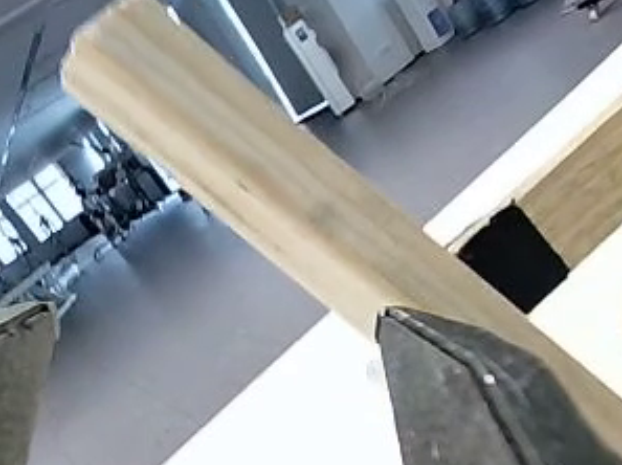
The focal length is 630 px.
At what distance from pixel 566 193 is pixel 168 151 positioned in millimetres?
104

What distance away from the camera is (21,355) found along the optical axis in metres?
0.083

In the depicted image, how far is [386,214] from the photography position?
14.2 cm

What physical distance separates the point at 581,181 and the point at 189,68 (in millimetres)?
107

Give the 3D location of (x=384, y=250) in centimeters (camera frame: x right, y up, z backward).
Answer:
(1.6, -0.4, -14.1)

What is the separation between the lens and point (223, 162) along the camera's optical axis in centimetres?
13.3

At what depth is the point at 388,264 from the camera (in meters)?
0.141

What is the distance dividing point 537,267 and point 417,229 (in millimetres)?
44

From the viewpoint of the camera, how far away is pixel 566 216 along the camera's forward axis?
0.575ft

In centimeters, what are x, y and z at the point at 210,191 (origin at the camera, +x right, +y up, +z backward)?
(-2.2, 0.9, -14.0)

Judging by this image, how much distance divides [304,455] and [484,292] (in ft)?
0.881

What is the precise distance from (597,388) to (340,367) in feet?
1.033

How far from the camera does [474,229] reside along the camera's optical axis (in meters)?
0.169

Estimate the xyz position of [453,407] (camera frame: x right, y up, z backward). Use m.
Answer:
(0.017, -0.021, -0.076)

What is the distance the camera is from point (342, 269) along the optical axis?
0.459 ft

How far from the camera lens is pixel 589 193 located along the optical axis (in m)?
0.178

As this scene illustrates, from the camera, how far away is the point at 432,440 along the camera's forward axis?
82mm
